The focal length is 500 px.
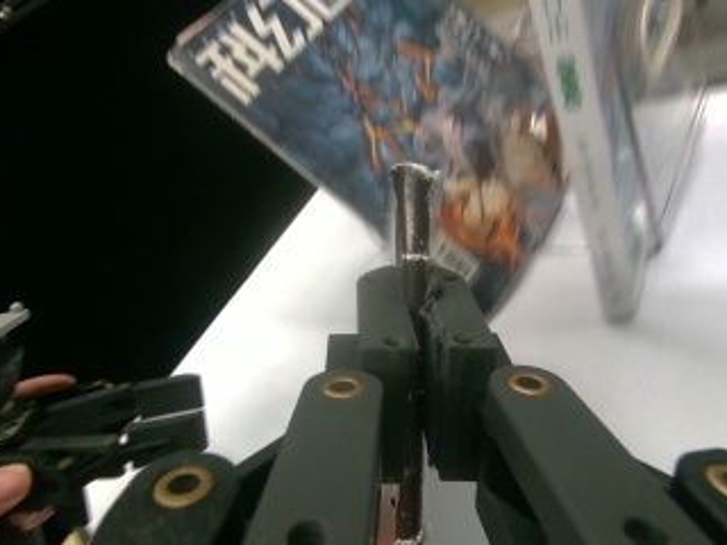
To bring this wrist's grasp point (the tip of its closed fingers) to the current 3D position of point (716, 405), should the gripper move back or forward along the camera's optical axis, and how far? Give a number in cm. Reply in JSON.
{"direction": "forward", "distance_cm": 12.0}

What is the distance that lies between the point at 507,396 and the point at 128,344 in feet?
4.21

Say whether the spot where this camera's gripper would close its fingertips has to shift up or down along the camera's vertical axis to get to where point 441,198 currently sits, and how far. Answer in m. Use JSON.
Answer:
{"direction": "up", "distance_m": 0.056}

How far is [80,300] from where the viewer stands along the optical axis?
3.679 feet

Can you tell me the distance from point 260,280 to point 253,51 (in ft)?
0.91

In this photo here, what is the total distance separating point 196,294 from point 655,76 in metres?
1.19

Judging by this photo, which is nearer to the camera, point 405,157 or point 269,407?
point 405,157

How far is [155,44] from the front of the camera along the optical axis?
1.16 m

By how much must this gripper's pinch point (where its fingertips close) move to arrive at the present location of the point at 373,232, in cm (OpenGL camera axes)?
(-0.2, 3.2, -20.8)

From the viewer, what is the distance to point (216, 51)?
11.94 inches

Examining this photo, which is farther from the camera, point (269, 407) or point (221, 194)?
point (221, 194)

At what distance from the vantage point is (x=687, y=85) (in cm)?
32.9

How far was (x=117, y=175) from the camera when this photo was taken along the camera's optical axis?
1.14 meters

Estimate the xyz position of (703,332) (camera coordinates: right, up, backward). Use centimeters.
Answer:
(17.8, -3.2, -25.8)

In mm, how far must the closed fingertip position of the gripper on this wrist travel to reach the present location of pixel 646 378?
207

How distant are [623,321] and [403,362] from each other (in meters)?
0.25

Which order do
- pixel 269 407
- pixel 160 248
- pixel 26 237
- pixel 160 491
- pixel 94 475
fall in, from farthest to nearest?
1. pixel 160 248
2. pixel 26 237
3. pixel 269 407
4. pixel 94 475
5. pixel 160 491

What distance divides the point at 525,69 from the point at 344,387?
363mm

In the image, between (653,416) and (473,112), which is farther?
(473,112)

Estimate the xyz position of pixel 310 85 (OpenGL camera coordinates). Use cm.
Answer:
(-3.4, 12.0, -31.7)

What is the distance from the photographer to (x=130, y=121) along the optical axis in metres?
1.14

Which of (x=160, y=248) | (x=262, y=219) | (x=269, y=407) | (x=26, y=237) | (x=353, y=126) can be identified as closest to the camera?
(x=353, y=126)

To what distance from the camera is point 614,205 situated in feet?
0.75

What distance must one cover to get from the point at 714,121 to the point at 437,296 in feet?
1.20

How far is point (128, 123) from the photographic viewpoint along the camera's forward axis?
3.744 ft

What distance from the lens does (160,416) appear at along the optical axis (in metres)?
0.31

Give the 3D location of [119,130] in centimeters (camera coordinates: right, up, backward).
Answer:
(-56.2, 32.7, -112.9)
